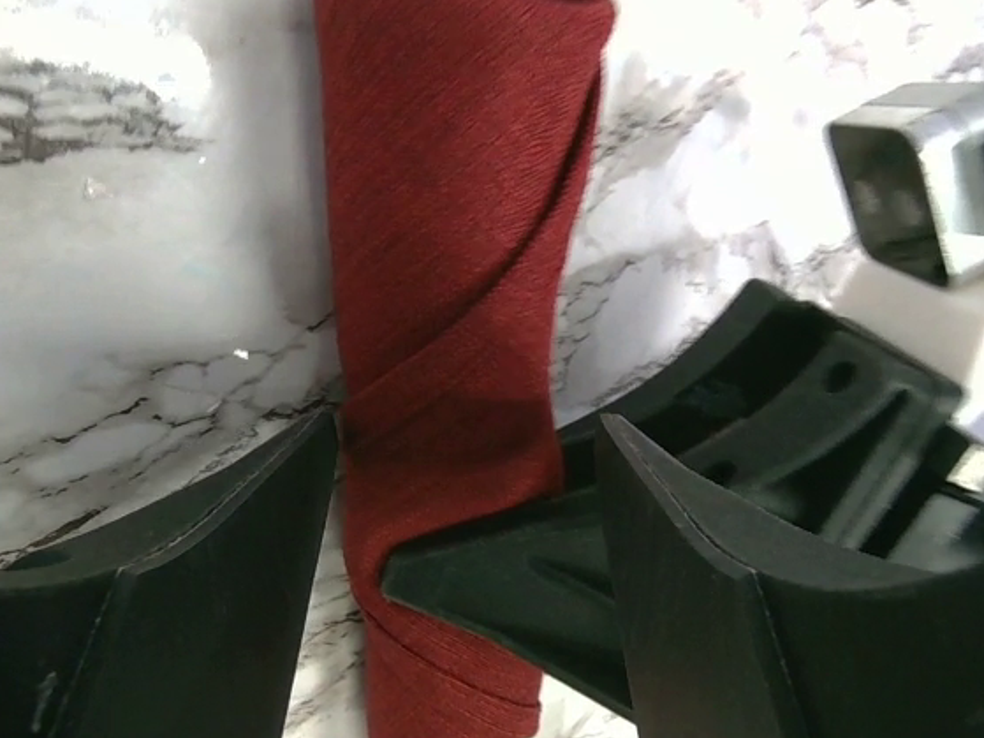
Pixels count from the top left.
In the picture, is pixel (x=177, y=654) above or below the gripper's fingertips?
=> below
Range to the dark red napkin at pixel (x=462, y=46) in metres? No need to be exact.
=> 0.11
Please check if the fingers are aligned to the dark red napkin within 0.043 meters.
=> no
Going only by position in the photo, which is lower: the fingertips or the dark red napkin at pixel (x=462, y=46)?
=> the fingertips
